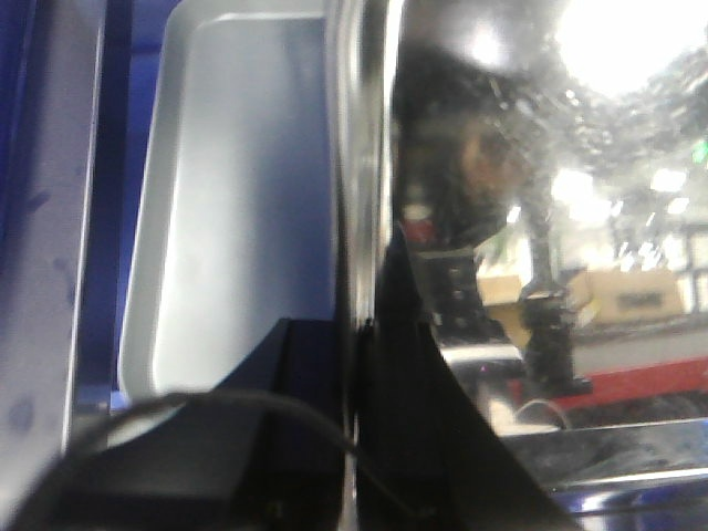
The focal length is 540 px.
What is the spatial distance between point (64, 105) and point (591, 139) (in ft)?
0.812

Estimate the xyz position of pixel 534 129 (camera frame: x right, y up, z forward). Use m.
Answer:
(0.051, 0.029, 0.143)

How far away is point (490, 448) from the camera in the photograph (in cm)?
7.1

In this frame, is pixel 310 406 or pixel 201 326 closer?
pixel 310 406

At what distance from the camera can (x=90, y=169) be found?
0.260 meters

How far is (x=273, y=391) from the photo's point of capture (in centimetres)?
8.4

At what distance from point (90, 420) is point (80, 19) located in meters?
0.207

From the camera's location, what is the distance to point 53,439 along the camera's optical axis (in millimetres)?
219

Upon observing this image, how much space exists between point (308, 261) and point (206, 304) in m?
0.056

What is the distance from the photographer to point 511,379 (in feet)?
0.572

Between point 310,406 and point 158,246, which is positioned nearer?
point 310,406

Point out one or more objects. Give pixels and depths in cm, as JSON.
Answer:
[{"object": "shallow rectangular silver metal tray", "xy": [520, 221], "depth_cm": 15.4}]

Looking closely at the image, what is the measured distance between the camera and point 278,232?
0.953ft

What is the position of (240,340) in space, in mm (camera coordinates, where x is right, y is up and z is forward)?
(-50, -50, 271)

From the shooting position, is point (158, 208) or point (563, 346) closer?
point (563, 346)

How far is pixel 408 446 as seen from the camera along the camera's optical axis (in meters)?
0.070

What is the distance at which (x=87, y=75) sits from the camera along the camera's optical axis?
282mm

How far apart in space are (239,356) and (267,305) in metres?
0.028
